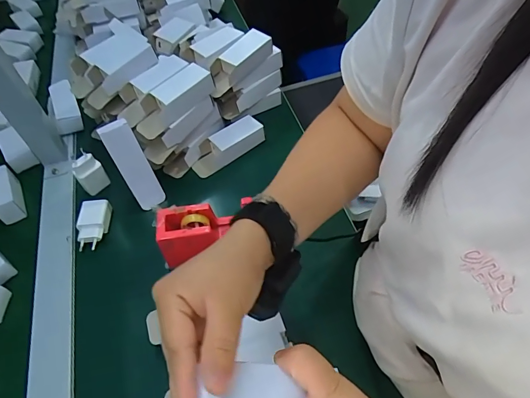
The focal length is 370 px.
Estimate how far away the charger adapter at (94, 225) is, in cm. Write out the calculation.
Edges: (102, 199), (92, 250)
Actual size: about 7.8 cm
Size in the image = sqrt((102 - 92)^2 + (250 - 199)^2) = 52 px
Distance = focal length * actual size / size in the image = 370 * 7.8 / 52 = 55.5 cm
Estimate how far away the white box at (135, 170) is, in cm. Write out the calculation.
Edges: (110, 123), (154, 207)
Actual size: about 14.2 cm
Size in the image = sqrt((154 - 110)^2 + (207 - 123)^2) = 95 px
Distance = focal length * actual size / size in the image = 370 * 14.2 / 95 = 55.3 cm
